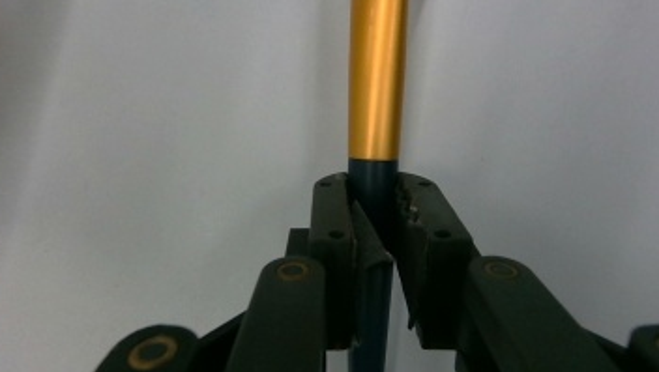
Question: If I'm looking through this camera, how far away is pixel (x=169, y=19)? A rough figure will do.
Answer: 5 inches.

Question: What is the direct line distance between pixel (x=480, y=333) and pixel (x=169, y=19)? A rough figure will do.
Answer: 4 inches.

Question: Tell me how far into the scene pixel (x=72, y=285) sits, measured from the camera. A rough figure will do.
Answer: 5 inches.

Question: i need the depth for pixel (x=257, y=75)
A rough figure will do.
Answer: 5 inches.

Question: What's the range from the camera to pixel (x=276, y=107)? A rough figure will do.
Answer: 5 inches.

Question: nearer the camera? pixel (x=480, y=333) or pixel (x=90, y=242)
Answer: Pixel (x=480, y=333).

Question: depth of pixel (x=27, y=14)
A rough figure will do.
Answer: 5 inches.

